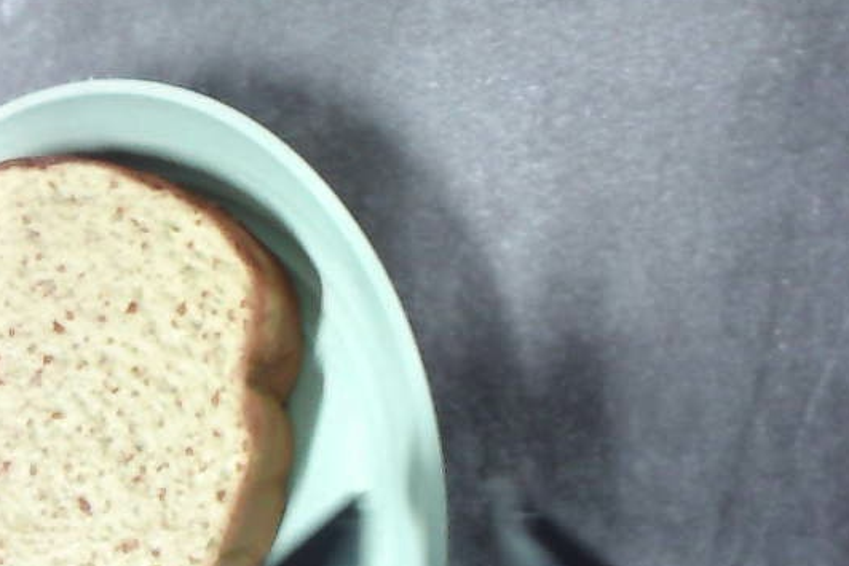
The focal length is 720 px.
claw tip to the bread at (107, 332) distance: 0.086 m
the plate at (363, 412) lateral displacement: 0.016 m to the left
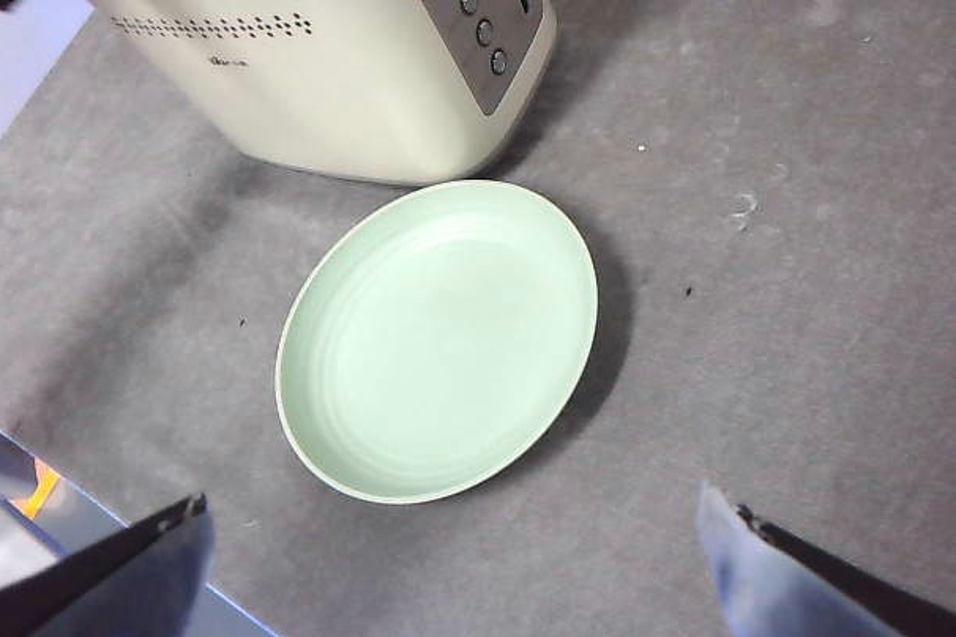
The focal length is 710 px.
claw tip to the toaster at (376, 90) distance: 0.305 m
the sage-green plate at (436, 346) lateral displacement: 0.015 m to the left
